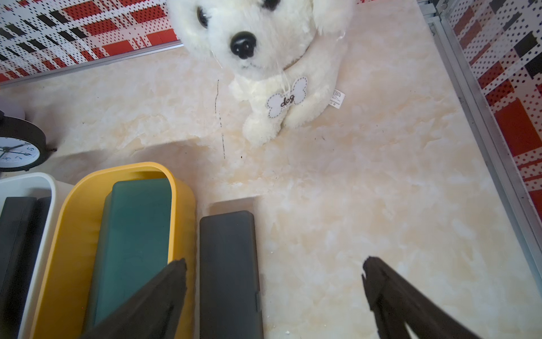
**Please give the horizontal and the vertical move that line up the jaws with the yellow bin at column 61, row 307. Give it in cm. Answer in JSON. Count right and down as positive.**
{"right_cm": -25.5, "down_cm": 15.5}

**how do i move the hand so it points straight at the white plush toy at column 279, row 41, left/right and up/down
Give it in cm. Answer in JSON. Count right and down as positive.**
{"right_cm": 0.3, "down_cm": -10.2}

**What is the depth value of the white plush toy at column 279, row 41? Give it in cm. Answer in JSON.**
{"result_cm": 14.0}

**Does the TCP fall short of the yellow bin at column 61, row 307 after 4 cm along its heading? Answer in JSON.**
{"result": true}

